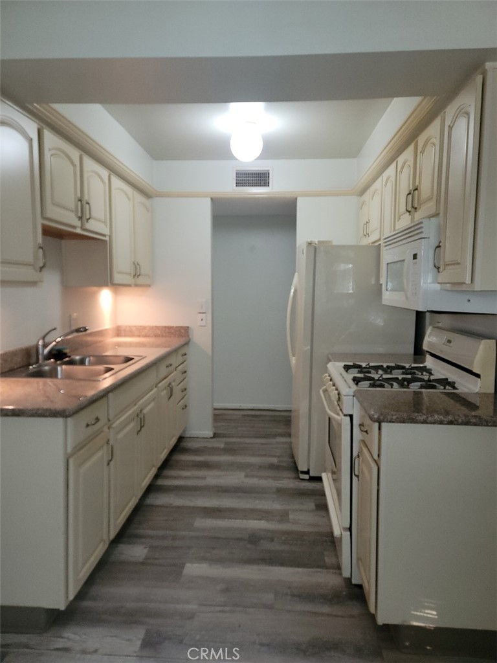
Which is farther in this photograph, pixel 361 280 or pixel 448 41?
pixel 361 280

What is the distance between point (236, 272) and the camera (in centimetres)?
491

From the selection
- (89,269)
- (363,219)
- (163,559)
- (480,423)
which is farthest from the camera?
(363,219)

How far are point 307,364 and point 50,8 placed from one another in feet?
7.89

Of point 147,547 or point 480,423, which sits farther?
point 147,547

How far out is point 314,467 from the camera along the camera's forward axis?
10.3 feet

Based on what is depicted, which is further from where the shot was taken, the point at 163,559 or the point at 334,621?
the point at 163,559

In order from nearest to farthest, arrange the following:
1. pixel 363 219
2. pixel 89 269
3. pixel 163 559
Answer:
1. pixel 163 559
2. pixel 89 269
3. pixel 363 219

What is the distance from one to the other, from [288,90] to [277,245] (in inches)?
116

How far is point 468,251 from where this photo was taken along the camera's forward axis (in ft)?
5.46

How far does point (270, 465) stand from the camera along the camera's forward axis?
339 centimetres

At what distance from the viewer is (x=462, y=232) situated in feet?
5.61

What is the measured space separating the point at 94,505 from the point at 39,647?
525mm

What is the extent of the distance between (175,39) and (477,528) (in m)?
2.14

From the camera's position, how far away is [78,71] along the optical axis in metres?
1.74

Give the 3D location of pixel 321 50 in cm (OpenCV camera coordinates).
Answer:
(27, -105, 161)

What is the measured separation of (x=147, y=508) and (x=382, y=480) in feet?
5.49

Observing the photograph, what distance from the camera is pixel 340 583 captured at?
203 centimetres

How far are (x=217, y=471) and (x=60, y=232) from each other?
2007 mm

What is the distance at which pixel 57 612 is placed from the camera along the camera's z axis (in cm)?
182

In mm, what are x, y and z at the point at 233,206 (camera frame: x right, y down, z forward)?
(-153, -1251, 4332)

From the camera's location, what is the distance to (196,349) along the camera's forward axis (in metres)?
4.00

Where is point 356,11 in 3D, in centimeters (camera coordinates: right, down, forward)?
(40, -119, 161)
